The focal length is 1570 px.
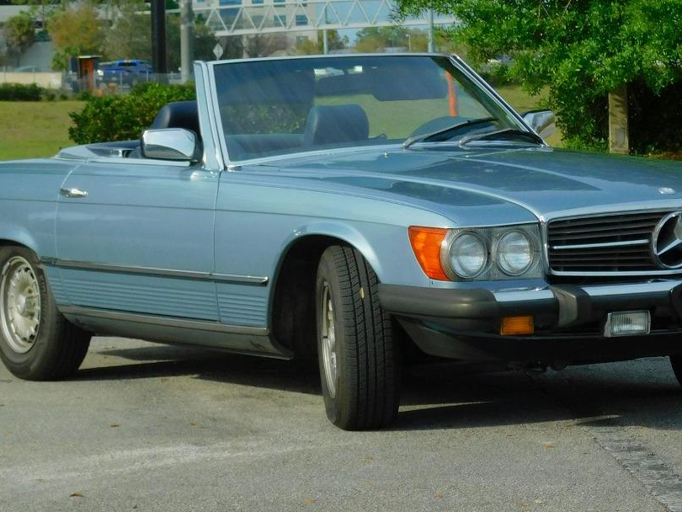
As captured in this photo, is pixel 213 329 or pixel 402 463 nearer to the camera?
pixel 402 463

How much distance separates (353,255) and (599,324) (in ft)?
3.29

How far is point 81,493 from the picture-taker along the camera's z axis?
18.2 ft

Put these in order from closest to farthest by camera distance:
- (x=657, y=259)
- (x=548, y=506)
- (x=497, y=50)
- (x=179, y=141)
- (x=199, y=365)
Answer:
(x=548, y=506)
(x=657, y=259)
(x=179, y=141)
(x=199, y=365)
(x=497, y=50)

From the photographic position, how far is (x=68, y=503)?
5.39 metres

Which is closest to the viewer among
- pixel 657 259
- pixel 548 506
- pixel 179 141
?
pixel 548 506

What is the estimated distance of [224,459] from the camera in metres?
6.03

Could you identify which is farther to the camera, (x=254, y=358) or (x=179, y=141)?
(x=254, y=358)

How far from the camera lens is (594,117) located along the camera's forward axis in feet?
89.2

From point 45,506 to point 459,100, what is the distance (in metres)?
3.24

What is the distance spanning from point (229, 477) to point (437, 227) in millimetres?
1186

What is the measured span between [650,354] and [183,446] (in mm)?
1878

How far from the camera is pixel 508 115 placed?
307 inches

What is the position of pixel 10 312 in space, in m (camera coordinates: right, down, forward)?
(-1.73, 0.29, 8.25)

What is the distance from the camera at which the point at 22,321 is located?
26.9ft

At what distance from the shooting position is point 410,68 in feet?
25.3

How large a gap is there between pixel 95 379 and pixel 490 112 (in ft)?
8.15

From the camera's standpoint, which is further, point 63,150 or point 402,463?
point 63,150

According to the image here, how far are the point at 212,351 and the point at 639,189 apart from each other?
145 inches

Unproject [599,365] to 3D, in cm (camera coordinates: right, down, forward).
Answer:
(133, 57, 810)

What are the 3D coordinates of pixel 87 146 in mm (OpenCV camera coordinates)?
(-1392, -603, 8624)

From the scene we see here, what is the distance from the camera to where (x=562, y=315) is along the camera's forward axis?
5.81 metres

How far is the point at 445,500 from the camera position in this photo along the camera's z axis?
5.25 meters
